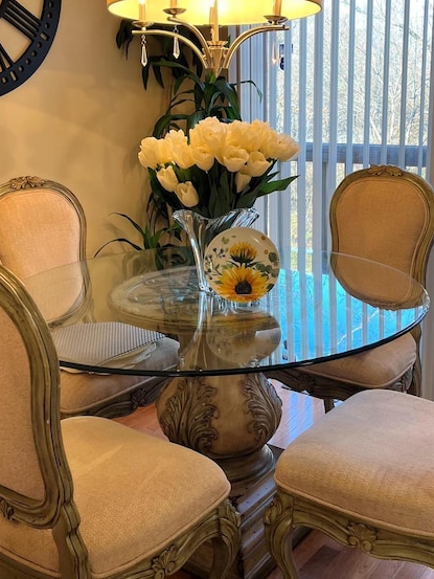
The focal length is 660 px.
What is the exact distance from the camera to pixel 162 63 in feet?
10.5

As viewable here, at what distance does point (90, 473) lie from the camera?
1.53m

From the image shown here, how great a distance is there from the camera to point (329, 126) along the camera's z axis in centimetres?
304

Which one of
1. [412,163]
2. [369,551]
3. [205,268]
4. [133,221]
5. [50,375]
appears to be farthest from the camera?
[133,221]

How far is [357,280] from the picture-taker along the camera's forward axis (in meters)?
2.22

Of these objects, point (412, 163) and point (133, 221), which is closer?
point (412, 163)

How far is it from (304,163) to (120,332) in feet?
5.47

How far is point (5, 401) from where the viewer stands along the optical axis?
127 centimetres

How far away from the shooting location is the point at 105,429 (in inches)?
68.8

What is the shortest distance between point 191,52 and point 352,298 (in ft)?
6.52

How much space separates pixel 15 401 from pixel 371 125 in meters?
2.19

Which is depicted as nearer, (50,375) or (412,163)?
(50,375)

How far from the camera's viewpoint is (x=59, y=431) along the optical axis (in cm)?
125

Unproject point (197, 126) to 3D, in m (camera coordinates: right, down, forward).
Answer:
(-0.06, -0.45, 1.81)

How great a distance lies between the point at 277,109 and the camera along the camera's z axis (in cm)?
322

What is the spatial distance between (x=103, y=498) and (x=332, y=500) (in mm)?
533

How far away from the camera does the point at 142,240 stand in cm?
359

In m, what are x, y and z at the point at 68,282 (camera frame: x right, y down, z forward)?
(-0.50, -0.03, 2.23)

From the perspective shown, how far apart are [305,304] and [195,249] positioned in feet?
1.23

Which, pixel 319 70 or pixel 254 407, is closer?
pixel 254 407

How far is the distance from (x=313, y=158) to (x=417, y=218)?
2.71 ft

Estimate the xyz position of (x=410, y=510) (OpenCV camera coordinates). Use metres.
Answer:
(0.42, 0.48, 1.47)

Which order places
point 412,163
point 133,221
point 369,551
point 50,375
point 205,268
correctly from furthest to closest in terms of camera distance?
point 133,221, point 412,163, point 205,268, point 369,551, point 50,375
